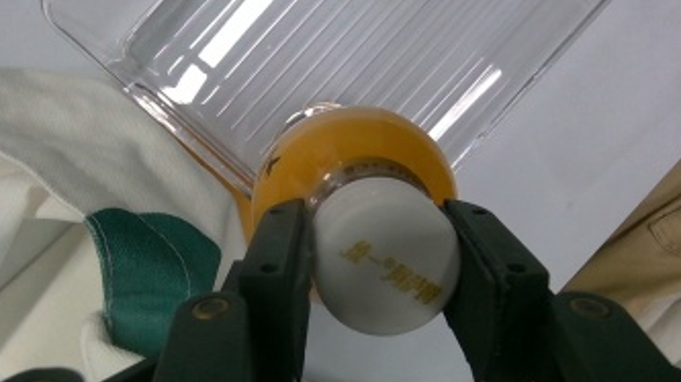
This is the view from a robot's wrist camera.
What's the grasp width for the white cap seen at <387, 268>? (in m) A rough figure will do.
I'd say 0.03 m.
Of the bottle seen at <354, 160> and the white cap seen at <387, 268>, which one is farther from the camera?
That would be the bottle.
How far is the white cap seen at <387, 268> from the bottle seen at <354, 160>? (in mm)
About 44 mm apart.
